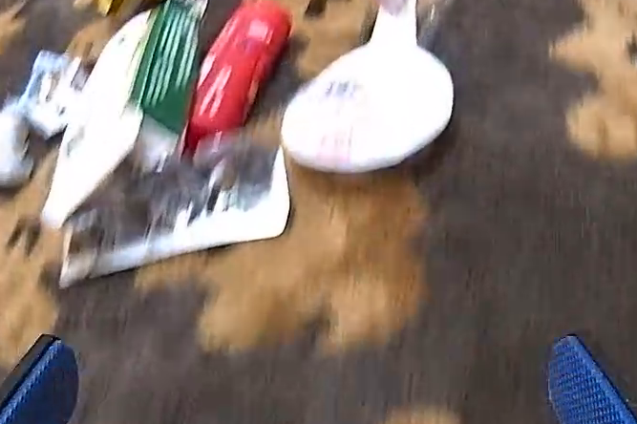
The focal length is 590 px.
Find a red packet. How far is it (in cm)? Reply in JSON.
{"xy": [239, 72], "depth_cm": 27.6}
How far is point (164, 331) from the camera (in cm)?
21.1
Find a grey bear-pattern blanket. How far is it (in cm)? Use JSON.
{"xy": [597, 220], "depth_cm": 18.2}
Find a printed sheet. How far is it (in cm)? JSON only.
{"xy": [181, 220], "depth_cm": 24.0}
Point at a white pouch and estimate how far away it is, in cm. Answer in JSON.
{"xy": [372, 115], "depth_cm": 22.4}
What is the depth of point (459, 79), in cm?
25.1
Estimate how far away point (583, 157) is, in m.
0.201
